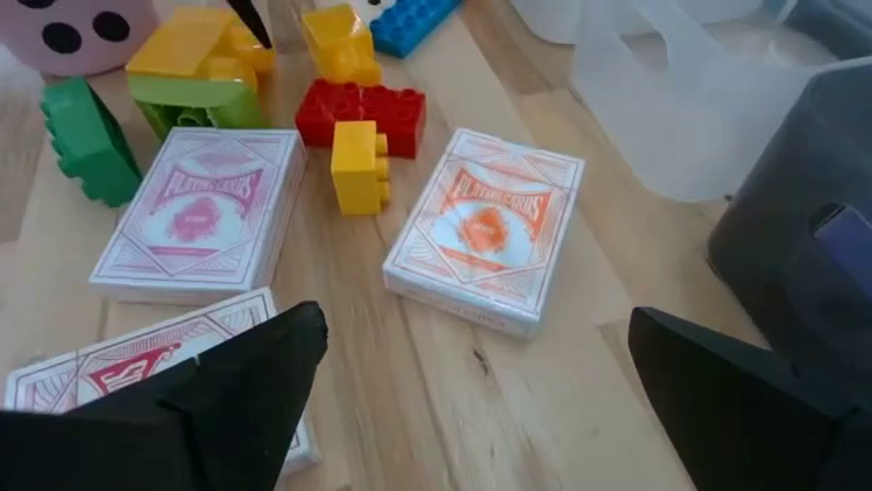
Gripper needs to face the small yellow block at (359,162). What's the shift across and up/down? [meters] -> Left by 0.045 metres; up by 0.022 metres.
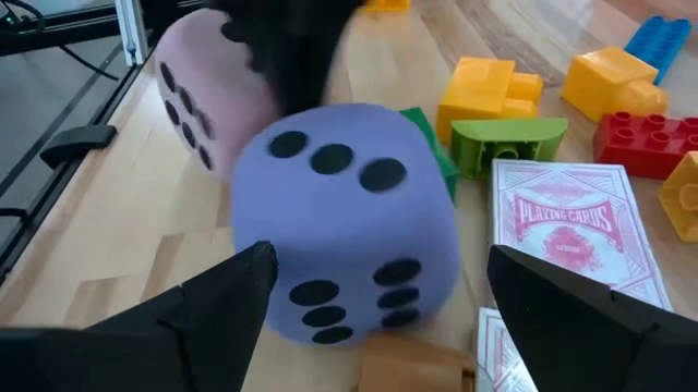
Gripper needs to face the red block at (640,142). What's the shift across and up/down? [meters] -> Right by 0.152 metres; up by 0.016 metres.
